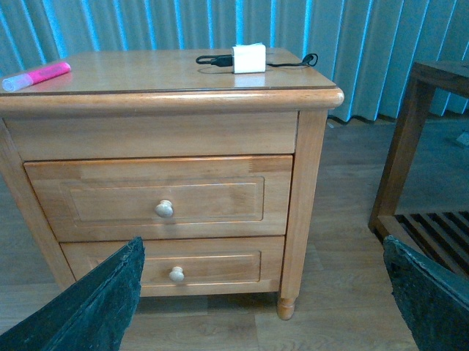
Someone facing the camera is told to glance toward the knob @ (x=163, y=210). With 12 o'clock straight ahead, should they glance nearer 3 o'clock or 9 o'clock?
3 o'clock
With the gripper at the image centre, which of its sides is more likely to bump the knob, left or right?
left
